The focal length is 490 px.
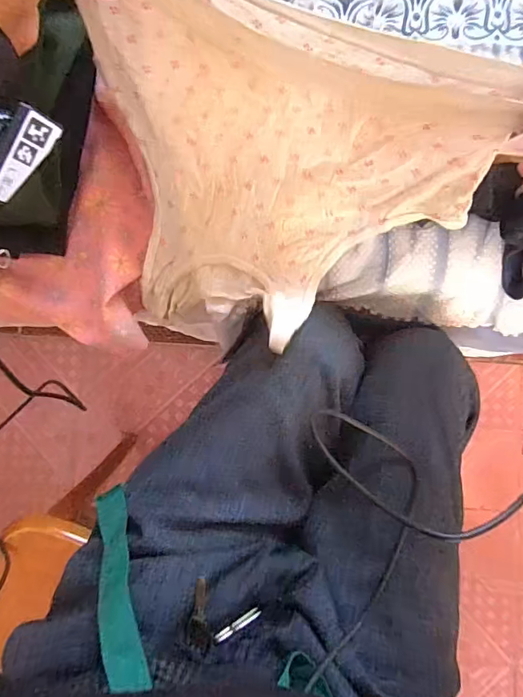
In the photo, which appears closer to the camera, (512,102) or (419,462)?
(512,102)

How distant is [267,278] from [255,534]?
250mm

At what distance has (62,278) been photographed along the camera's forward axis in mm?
516

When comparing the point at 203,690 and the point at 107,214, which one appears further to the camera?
the point at 107,214

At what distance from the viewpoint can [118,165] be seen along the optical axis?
49.2cm

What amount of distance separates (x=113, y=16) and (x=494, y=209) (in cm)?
38.7

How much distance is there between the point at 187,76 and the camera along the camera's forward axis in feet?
1.366

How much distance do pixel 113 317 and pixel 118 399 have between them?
547 millimetres

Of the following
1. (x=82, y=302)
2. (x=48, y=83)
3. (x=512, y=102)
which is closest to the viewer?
(x=512, y=102)

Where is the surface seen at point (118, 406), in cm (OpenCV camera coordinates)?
(-29.2, 11.1, 101.9)

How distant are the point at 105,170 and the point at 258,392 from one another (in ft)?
0.908

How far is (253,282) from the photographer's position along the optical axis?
1.673 feet

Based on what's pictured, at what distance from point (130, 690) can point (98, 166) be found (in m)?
0.450

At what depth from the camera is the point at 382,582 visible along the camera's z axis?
46.5 centimetres

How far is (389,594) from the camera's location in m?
0.461

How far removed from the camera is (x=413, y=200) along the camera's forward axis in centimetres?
45.5

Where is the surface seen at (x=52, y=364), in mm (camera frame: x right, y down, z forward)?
(-416, 26, 988)

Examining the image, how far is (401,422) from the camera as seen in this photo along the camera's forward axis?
49.2cm

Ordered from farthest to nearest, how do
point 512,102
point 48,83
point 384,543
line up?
point 384,543, point 48,83, point 512,102

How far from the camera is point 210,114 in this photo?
439 millimetres

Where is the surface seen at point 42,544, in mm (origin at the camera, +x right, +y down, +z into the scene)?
(-245, 215, 578)

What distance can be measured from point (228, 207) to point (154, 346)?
1.844 feet

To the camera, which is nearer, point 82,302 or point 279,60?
point 279,60
